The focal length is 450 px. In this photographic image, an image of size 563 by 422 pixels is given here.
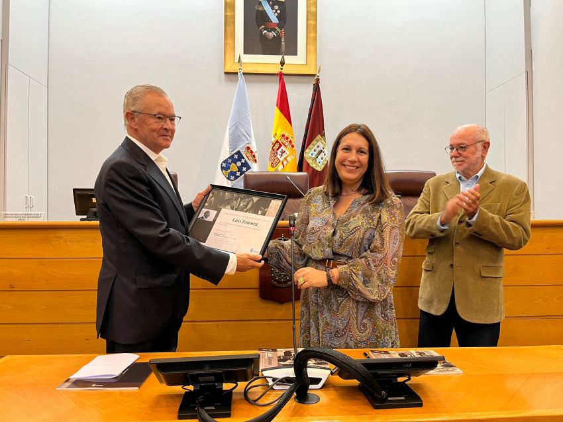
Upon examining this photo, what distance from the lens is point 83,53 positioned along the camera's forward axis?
484cm

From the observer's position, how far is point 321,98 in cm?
502

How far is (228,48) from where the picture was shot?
489 centimetres

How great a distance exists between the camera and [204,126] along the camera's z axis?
4.97m

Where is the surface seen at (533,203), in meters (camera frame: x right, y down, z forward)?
(2.39, -0.07, 4.27)

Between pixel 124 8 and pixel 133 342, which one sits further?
pixel 124 8

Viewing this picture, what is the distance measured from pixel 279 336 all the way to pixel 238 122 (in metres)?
2.86

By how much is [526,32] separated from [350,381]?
4.36 meters

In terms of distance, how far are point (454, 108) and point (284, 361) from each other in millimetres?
4608

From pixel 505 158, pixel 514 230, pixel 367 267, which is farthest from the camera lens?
pixel 505 158

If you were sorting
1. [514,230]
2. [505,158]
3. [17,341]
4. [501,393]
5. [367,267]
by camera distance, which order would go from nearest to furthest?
[501,393]
[367,267]
[514,230]
[17,341]
[505,158]

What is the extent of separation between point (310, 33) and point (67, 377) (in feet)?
15.0

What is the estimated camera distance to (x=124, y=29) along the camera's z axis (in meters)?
4.88

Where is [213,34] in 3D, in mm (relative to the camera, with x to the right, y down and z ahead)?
(-746, -1943, 4957)

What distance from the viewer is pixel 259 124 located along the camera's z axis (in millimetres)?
5012

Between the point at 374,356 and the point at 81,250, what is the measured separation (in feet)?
5.63

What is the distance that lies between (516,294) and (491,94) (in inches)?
127

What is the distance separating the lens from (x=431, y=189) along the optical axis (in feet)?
7.29

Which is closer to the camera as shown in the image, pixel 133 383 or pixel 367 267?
pixel 133 383

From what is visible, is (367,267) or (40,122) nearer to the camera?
(367,267)

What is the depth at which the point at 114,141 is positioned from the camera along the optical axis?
4.93 metres

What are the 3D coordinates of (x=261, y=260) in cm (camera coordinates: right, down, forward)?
(-7, 19, 173)

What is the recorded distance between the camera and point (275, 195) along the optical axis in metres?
1.79
